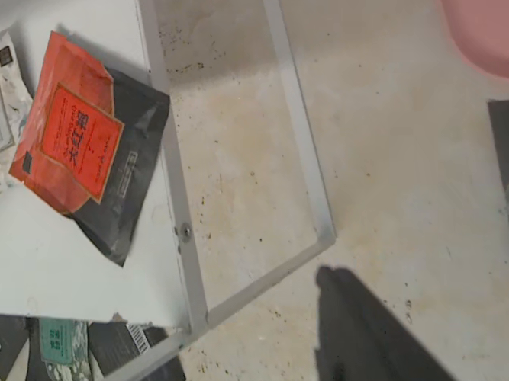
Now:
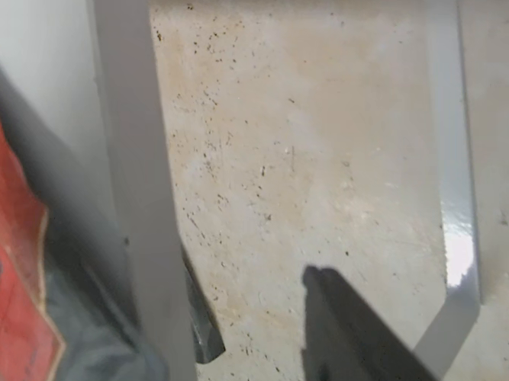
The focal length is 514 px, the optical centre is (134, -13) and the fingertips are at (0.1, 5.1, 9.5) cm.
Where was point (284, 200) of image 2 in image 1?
[218, 218]
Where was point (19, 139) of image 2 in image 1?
[99, 55]
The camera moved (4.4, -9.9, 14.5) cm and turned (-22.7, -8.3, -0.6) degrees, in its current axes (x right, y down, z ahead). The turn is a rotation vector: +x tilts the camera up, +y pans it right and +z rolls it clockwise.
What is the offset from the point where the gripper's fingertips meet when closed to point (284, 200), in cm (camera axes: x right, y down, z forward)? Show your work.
Match in image 1: (218, 218)
Lens distortion: small
With the camera's turn undone = (218, 218) rotated by (22.7, 8.3, 0.6) degrees = (285, 5)
Shift in y = 5 - 200 = -195 px
Pixels from centre = 5 - (-13) = 18 px
Depth = (focal length × move down - pixels from centre × move ahead) / shift = (514 × (-9.9) - 18 × 14.5) / (-195) = (-5088.6 - 261) / (-195) = -5349.6 / (-195) = 27.4 cm
Right of the camera ≈ 8.0 cm
Down from the camera ≈ 10.6 cm
Offset = (right, down, depth) - fingertips = (8.0, 10.6, 27.4) - (0.1, 5.1, 9.5) = (7.9, 5.5, 17.9) cm
If I closed now, would that point be between the fingertips? no
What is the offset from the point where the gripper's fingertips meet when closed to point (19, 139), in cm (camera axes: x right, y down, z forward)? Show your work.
Match in image 1: (99, 55)
Lens distortion: small
With the camera's turn undone = (99, 55) rotated by (22.7, 8.3, 0.6) degrees = (175, -153)
Shift in y = -153 - 139 = -292 px
Pixels from centre = -153 - (-13) = -140 px
Depth = (focal length × move down - pixels from centre × move ahead) / shift = (514 × (-9.9) - (-140) × 14.5) / (-292) = (-5088.6 - (-2030)) / (-292) = -3058.6 / (-292) = 10.5 cm
Right of the camera ≈ -2.4 cm
Down from the camera ≈ 2.9 cm
Offset = (right, down, depth) - fingertips = (-2.4, 2.9, 10.5) - (0.1, 5.1, 9.5) = (-2.5, -2.2, 1.0) cm
If I closed now, would that point be between the fingertips? no
